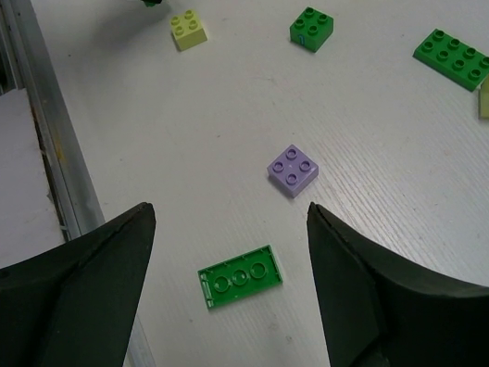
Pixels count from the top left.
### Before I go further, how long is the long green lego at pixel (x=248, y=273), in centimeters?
Approx. 6.4 cm

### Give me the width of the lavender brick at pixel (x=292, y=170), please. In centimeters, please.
Approx. 3.6 cm

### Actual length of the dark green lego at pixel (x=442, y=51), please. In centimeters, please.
Approx. 6.2 cm

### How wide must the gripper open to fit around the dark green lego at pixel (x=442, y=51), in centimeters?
Approx. 3.5 cm

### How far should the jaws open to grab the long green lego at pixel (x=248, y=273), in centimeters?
Approx. 3.1 cm

